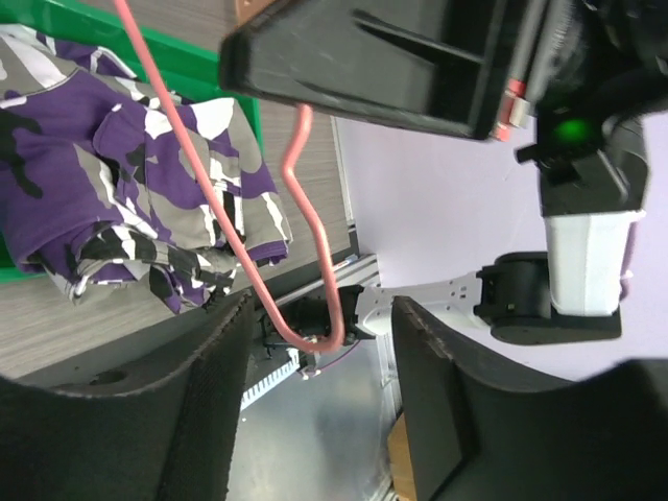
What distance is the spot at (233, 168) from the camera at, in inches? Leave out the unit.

19.2

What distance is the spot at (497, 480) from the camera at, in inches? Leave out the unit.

2.6

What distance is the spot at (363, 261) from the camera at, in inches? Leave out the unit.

36.4

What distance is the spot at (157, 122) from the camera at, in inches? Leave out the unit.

17.1

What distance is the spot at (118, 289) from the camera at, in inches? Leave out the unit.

17.7

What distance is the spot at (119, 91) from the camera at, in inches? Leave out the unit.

15.9

